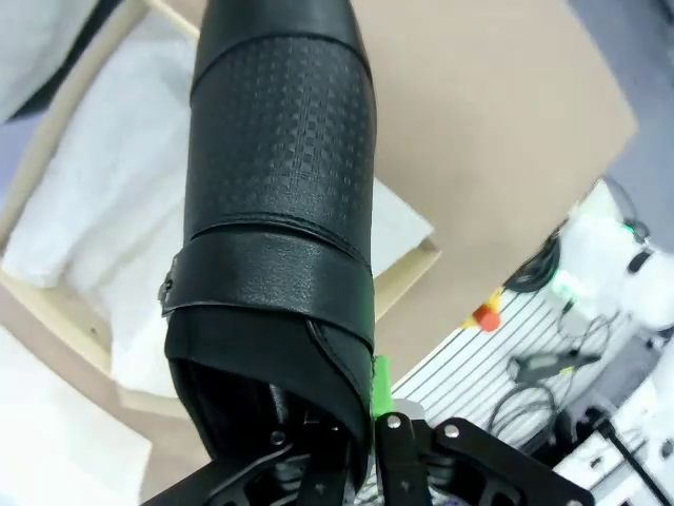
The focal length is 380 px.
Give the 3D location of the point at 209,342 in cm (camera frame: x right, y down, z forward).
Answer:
(-2.9, 1.9, 9.0)

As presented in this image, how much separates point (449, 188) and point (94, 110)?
1.225 ft

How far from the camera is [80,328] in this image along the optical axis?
351mm

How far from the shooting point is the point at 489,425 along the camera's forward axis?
652 millimetres

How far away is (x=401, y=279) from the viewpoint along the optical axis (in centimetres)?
40.0

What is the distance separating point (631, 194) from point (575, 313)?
0.231 metres

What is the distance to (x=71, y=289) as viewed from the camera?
0.369 m

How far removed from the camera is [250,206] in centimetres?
10.2

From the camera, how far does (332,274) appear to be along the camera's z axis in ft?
0.337

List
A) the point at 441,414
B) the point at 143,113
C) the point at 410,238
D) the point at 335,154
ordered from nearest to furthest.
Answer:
the point at 335,154
the point at 143,113
the point at 410,238
the point at 441,414

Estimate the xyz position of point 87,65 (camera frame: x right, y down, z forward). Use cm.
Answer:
(-21.1, -17.6, 26.2)

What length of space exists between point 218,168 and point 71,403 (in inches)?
21.33

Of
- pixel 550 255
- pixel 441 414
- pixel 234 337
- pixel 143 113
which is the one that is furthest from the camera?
pixel 441 414

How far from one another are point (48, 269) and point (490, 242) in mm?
500

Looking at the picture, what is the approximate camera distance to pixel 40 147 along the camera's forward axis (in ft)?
0.926

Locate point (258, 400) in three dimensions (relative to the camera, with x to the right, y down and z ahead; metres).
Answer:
(-0.021, 0.041, 0.111)

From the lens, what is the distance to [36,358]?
46.4 cm

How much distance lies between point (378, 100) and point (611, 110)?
315mm

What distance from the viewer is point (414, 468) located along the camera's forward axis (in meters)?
0.080

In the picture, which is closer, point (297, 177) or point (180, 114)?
point (297, 177)

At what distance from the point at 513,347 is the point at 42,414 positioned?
741 mm

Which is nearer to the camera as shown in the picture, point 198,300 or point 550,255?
point 198,300
